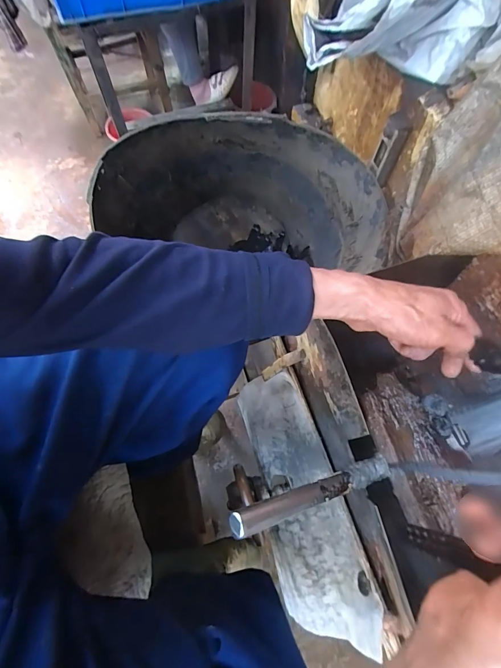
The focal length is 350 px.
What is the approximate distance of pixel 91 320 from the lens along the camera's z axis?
241mm

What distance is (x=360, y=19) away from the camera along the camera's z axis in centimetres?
40.4

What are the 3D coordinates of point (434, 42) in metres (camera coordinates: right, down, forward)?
(0.216, -0.342, 0.409)

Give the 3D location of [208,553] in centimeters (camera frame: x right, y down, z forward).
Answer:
(-7.7, 40.0, 63.7)

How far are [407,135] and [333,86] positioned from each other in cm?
23.3

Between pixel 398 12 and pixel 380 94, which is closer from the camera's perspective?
pixel 398 12

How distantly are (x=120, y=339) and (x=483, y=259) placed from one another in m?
0.391

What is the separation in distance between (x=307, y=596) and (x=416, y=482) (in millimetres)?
270

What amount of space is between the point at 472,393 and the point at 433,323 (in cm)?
24.4

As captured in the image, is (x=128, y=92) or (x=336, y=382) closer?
(x=336, y=382)

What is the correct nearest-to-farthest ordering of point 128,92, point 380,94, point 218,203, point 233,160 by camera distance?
1. point 380,94
2. point 233,160
3. point 218,203
4. point 128,92

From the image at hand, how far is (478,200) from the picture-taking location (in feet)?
1.171

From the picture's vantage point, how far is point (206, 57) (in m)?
2.049

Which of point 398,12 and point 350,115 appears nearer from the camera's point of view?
point 398,12

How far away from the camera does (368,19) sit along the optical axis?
40.1 centimetres

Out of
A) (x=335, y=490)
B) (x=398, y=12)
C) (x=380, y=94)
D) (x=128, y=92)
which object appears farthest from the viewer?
(x=128, y=92)

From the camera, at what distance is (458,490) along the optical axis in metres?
0.331

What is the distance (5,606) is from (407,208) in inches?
23.92

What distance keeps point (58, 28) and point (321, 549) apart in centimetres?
209.9

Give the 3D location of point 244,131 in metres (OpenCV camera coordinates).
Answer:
(-0.010, -0.326, 0.561)

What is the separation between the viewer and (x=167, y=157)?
1.982 feet

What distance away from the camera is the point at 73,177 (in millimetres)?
1786

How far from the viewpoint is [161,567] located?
0.603 m
